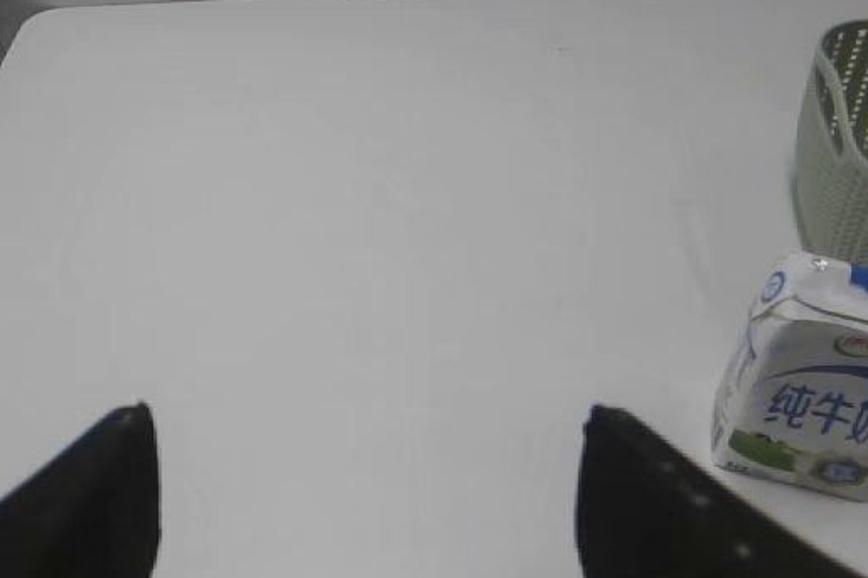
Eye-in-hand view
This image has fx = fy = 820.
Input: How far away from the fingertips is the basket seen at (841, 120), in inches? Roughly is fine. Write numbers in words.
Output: fifteen inches
